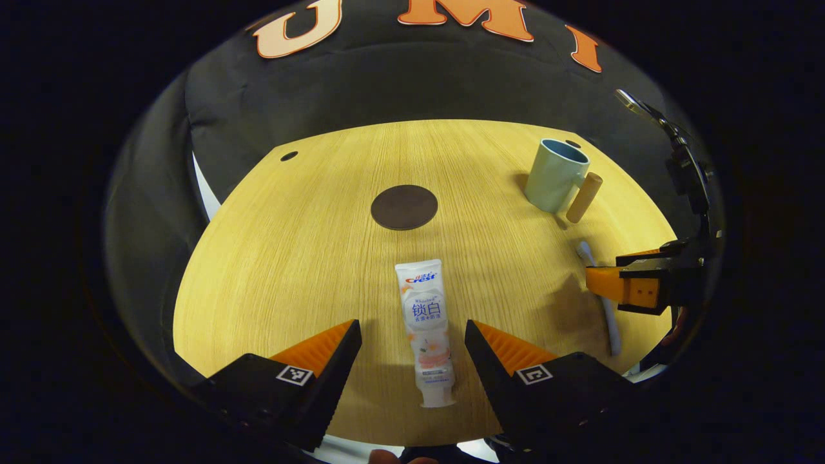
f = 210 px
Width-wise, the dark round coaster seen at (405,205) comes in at 3.7 in.
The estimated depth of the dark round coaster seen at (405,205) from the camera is 11.3 in.
